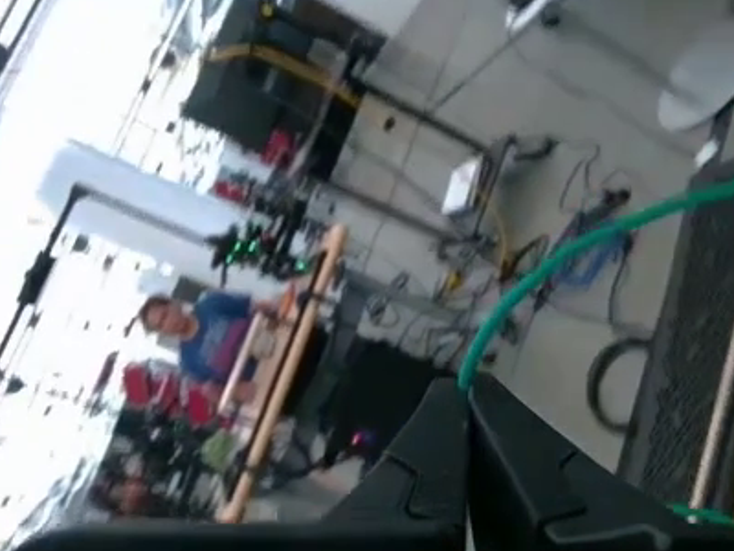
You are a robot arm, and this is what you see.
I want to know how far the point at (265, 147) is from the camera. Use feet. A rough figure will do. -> 8
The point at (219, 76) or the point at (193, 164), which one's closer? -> point at (219, 76)
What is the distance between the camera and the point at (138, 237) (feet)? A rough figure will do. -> 10
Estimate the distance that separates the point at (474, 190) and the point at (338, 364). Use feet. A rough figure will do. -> 3
